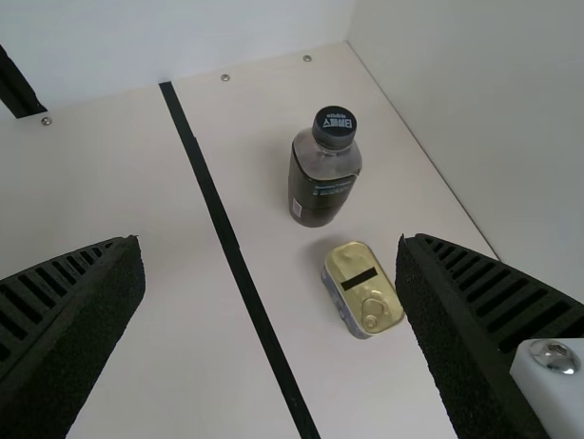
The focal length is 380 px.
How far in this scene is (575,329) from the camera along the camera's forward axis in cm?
7.1

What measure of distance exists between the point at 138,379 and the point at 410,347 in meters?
0.29

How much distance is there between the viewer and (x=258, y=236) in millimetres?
464

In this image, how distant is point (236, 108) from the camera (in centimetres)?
55.3

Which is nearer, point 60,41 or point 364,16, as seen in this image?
point 60,41

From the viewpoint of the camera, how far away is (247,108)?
0.56 metres

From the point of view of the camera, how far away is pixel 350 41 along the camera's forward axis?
0.63m

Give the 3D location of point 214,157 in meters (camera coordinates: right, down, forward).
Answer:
(-0.105, -0.084, 0.511)

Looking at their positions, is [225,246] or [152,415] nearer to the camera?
[152,415]

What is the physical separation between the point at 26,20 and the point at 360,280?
470 mm

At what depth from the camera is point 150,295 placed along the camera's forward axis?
420 millimetres

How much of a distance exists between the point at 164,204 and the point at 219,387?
0.23 metres

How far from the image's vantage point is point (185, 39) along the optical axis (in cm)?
51.8

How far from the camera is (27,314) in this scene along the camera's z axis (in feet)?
0.26

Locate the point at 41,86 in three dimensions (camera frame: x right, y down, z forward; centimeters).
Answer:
(-32.8, -17.4, 48.9)

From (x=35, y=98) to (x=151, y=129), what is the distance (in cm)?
15.3

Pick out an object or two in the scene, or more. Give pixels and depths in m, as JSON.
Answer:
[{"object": "bottle", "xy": [322, 178], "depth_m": 0.369}, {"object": "tin", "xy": [363, 291], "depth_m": 0.396}]

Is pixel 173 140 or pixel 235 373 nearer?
pixel 235 373
